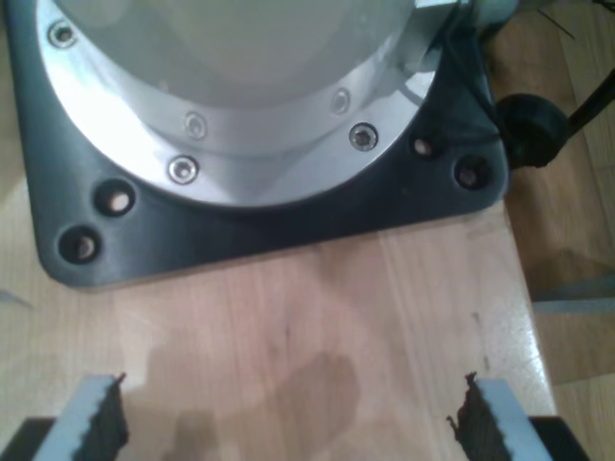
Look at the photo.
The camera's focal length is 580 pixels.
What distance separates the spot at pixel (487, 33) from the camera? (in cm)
Around 17.7 centimetres.
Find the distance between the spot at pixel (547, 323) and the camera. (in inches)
The spot at pixel (547, 323) sits about 36.4 inches away.
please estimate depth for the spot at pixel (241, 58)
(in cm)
Looks like 11.5 centimetres.
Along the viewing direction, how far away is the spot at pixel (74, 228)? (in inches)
Close to 7.0 inches.
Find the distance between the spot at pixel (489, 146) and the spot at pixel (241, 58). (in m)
Roughly 0.104 metres in a straight line.
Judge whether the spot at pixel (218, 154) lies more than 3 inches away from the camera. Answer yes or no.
Yes
